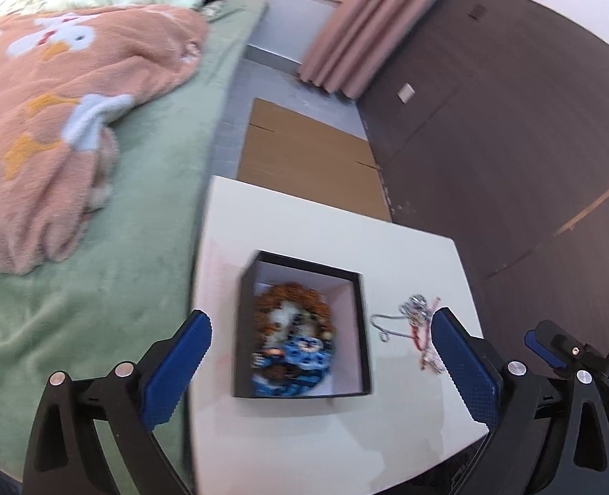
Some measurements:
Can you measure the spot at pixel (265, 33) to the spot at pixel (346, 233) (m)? 1.56 meters
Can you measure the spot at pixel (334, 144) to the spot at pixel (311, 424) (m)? 1.29 meters
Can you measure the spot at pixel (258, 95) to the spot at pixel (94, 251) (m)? 1.30 meters
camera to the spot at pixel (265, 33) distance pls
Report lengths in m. 1.28 meters
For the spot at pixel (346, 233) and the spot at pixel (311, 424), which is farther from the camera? The spot at pixel (346, 233)
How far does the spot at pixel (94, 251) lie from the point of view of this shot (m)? 0.21 meters
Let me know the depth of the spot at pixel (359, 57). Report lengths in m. 1.33 meters
